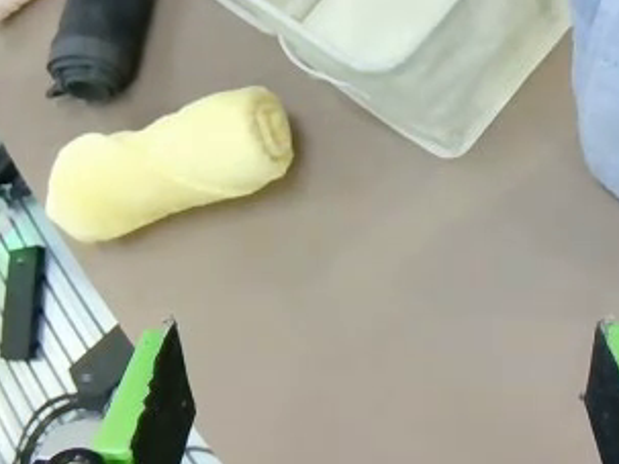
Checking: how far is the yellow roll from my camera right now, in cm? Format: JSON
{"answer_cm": 56.6}
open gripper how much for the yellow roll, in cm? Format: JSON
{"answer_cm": 7.7}
